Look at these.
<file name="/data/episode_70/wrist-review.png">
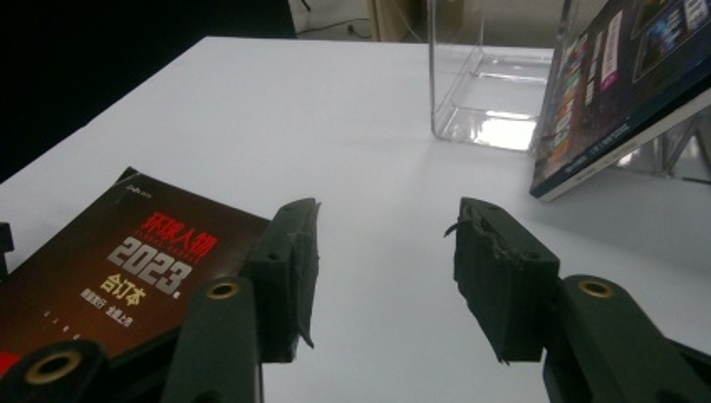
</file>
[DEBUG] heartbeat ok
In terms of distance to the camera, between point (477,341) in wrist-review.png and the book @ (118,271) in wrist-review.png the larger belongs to the book @ (118,271) in wrist-review.png.
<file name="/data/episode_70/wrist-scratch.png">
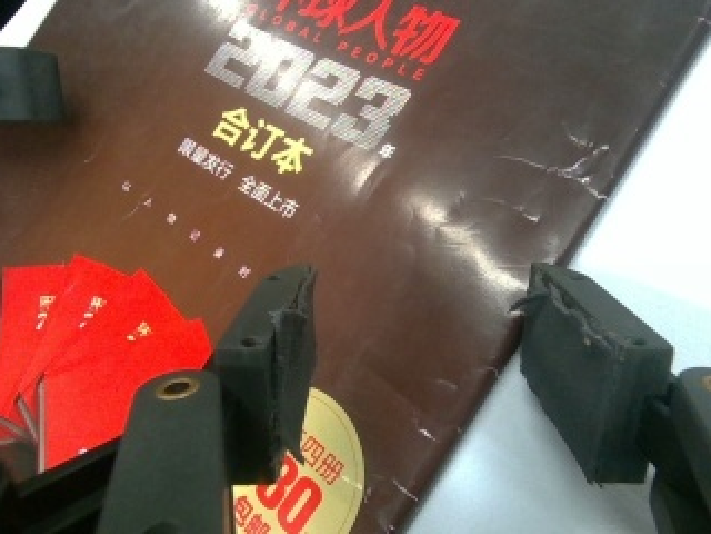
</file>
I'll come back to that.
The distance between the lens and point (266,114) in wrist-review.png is 382 mm.
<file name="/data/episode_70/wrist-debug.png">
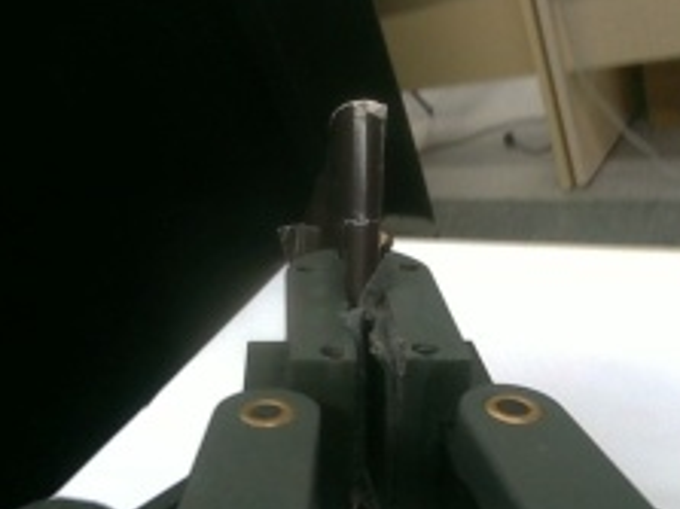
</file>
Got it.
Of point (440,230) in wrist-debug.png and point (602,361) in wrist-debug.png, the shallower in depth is point (602,361) in wrist-debug.png.
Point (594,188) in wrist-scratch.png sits 110 mm from the camera.
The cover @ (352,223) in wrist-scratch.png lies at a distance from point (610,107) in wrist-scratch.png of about 71 mm.
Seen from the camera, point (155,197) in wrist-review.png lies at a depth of 318 mm.
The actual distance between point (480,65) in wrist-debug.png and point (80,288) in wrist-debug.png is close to 1129 mm.
